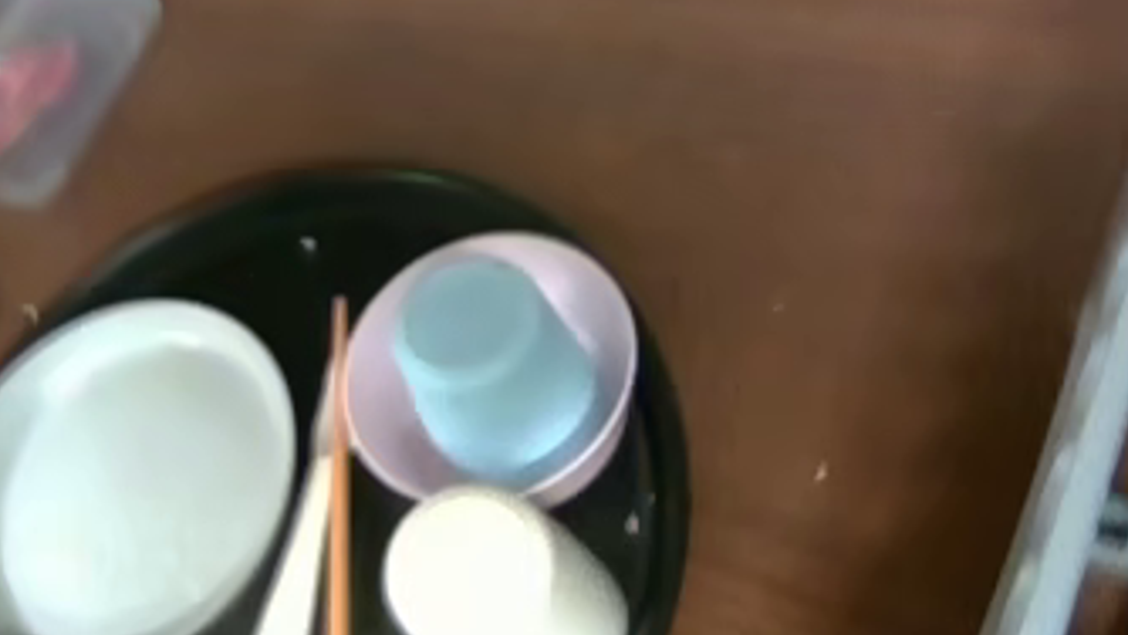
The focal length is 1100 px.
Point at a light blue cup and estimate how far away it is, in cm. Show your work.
Location: (494, 363)
Endpoints: (419, 278), (557, 458)
Size in the image = √((557 - 419)² + (458 - 278)²) = 227 px
Actual size ≈ 8.6 cm
Distance from the camera = focal length · actual size / size in the image = 1100 · 8.6 / 227 = 41.7 cm
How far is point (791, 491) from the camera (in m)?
0.421
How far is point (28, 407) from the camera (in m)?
0.555
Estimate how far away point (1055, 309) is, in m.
0.423
